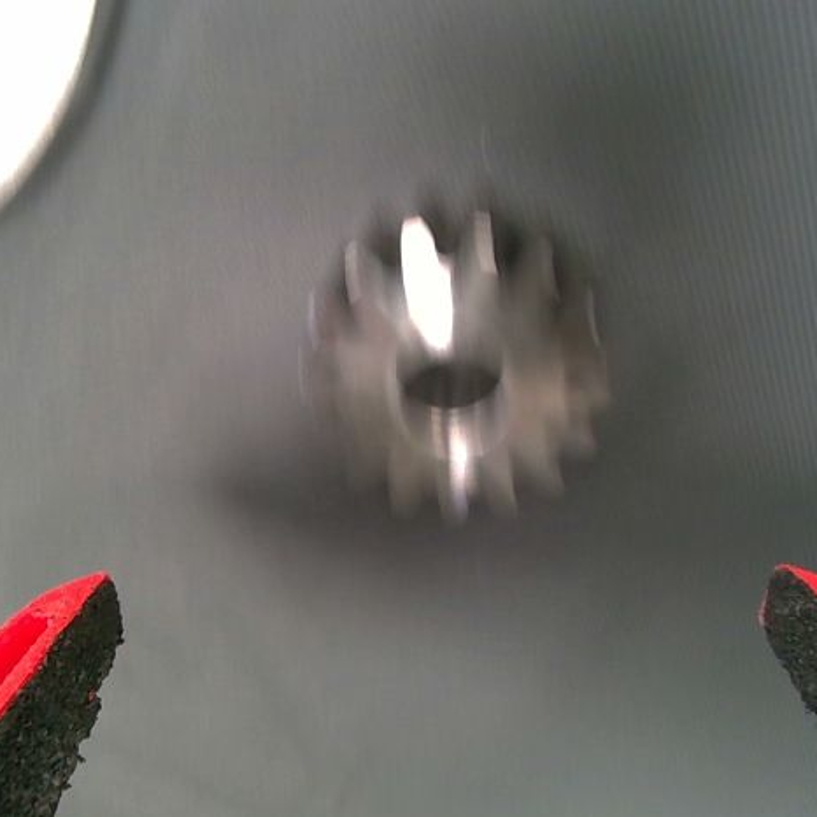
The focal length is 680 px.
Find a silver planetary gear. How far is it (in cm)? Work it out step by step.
Location: (458, 367)
Opposite edges: (312, 389), (597, 340)
Apparent size = √((597 − 312)² + (389 − 340)²) = 289 px
True size ≈ 5.1 cm
Depth = focal length × true size ÷ apparent size = 680 × 5.1 ÷ 289 = 12.0 cm
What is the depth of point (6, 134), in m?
0.10
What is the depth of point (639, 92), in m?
0.10
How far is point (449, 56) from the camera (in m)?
0.10
